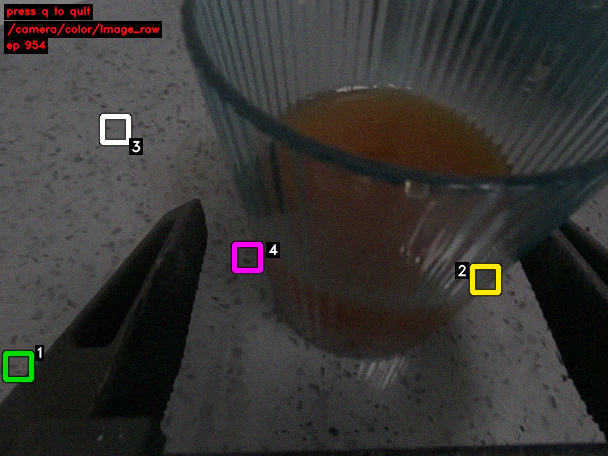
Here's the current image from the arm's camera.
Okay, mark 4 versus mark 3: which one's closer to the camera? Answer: mark 4
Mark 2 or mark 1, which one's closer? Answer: mark 2
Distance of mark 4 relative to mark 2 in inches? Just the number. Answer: 3.9
